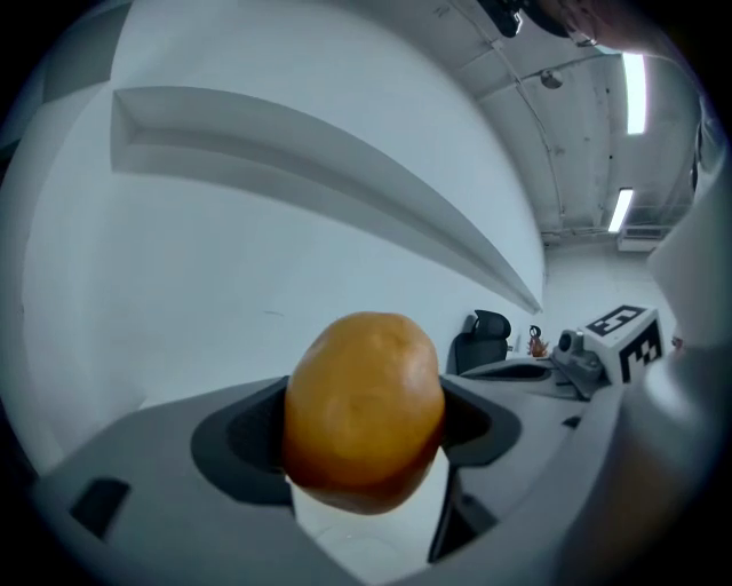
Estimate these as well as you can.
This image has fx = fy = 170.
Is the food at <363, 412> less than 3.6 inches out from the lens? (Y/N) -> Y
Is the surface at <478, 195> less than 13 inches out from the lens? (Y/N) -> N
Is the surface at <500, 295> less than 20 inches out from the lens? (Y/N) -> N
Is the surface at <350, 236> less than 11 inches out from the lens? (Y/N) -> N
